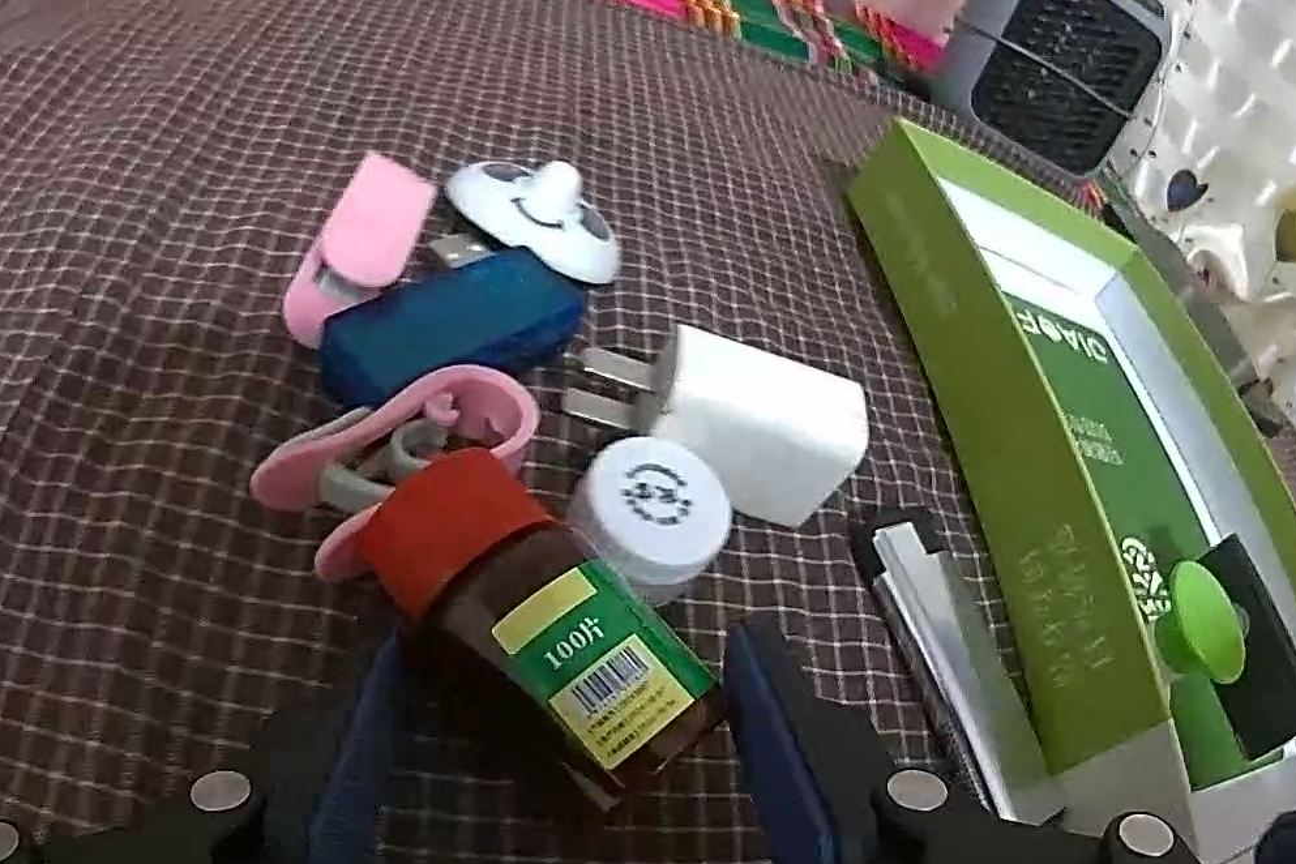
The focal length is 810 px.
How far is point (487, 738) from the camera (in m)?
0.119
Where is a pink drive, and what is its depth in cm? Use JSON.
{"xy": [362, 247], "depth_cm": 14.5}
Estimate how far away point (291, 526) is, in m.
0.131
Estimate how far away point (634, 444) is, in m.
0.141
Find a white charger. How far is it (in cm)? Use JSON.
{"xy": [760, 430], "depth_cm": 14.0}
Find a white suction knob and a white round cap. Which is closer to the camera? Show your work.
White suction knob: pixel (544, 214), depth ≈ 17.2 cm
White round cap: pixel (651, 510), depth ≈ 13.3 cm
Compare the depths: 13.3 < 17.2
Closer to the camera: white round cap
